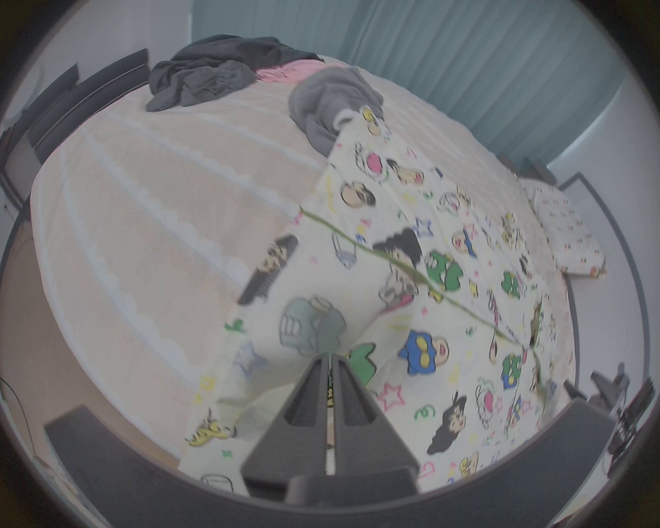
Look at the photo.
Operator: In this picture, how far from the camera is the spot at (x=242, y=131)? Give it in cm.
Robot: 19.7 cm
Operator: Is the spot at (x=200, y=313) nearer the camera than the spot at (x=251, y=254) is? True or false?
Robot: true
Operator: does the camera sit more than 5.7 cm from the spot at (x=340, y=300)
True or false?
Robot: true
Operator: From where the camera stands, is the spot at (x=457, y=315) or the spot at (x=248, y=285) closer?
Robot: the spot at (x=248, y=285)
